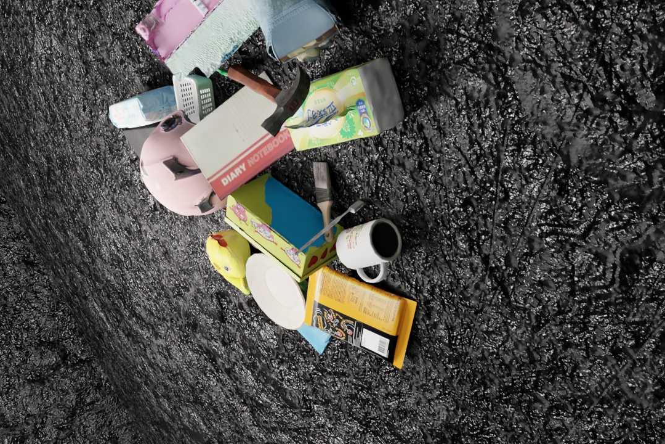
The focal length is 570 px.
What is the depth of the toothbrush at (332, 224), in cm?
95.9
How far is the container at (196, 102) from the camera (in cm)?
120.8
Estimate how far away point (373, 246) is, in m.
0.95
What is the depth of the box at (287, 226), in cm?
110.8
